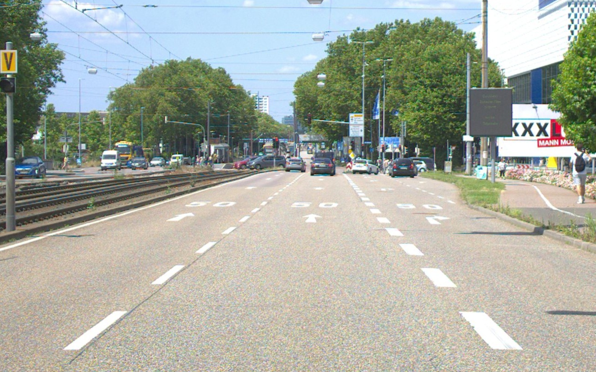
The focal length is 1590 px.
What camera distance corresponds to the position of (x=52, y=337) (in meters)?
13.4

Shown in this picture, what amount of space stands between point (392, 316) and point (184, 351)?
338 cm

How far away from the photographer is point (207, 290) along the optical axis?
17.8m

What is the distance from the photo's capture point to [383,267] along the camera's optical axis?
2173 centimetres

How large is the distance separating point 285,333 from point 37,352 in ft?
7.78

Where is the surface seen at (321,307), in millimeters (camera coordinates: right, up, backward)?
(239, -1225, -16074)

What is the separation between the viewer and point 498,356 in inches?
486

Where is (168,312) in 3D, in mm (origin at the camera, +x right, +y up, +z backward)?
(-1258, -1220, -15454)

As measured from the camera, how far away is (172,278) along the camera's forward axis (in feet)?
62.6

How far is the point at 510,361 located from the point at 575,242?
1734cm

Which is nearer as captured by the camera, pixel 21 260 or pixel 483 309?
pixel 483 309

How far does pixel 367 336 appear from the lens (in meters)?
13.6

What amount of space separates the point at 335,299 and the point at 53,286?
344 centimetres

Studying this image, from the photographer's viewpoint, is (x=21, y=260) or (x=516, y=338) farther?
(x=21, y=260)

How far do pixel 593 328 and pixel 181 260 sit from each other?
941cm

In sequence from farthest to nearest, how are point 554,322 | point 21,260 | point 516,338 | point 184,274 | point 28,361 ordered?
1. point 21,260
2. point 184,274
3. point 554,322
4. point 516,338
5. point 28,361

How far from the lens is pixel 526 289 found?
18636 millimetres

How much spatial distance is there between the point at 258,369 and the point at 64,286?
716cm

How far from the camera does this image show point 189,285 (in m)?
18.5

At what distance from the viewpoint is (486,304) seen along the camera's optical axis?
54.8 feet

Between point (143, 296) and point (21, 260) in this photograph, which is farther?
point (21, 260)

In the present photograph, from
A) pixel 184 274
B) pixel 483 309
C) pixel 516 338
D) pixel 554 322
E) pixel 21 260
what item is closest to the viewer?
pixel 516 338

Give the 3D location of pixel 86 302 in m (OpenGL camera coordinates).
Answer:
(-2.18, -1.19, -16.37)
